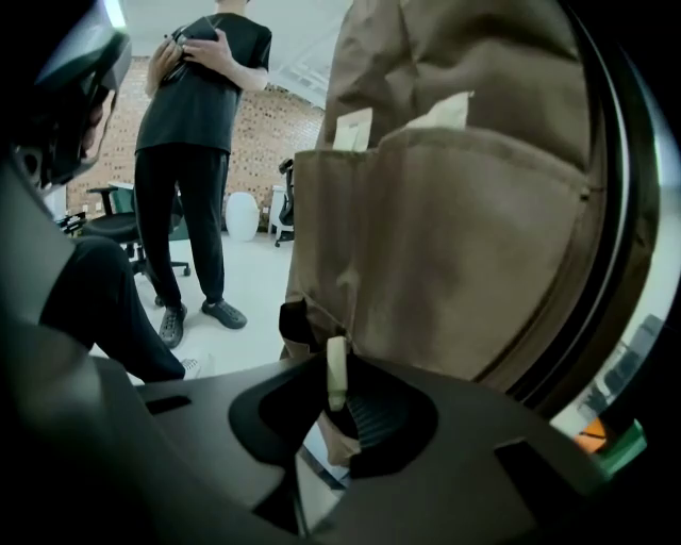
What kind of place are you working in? An office-like room
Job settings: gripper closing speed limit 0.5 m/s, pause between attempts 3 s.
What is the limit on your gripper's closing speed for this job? The gripper closing speed limit is 0.5 m/s.
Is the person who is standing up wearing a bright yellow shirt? No, the standing person's shirt is dark.
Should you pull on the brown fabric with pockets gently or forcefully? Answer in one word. Gently
Give the depth of pixel (272,128) relative to the camera. Answer in metres. Round it. About 2.1 m.
